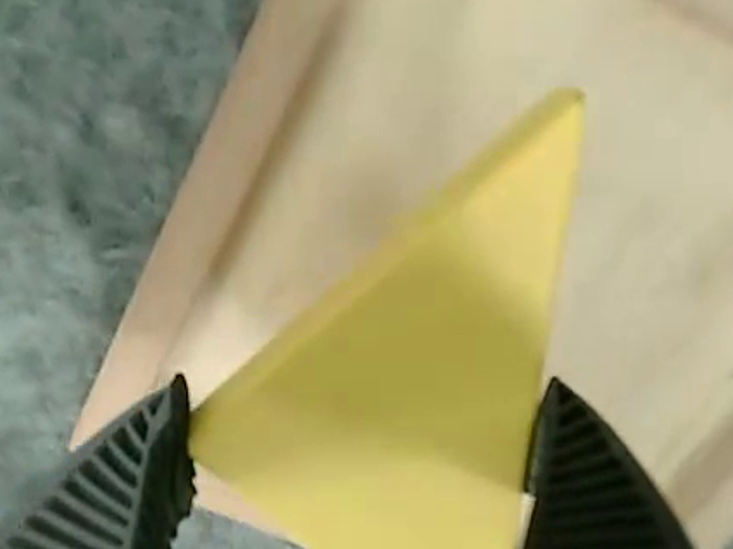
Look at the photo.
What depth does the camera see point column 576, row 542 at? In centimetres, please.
8.9 cm
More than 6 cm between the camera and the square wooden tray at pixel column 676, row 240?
yes
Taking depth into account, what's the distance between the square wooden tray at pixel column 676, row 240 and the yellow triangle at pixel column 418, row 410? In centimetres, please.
4.5 cm
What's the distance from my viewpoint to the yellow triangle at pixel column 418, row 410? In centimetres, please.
10.6 cm
